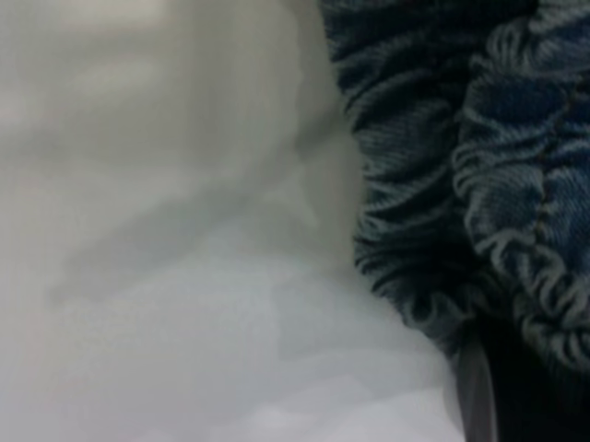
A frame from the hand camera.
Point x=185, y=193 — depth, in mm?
106
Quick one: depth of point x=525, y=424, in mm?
86
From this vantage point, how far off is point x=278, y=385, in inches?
4.9
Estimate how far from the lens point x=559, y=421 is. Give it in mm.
87
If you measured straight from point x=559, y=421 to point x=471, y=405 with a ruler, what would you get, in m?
0.031
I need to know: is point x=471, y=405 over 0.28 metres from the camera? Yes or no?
no
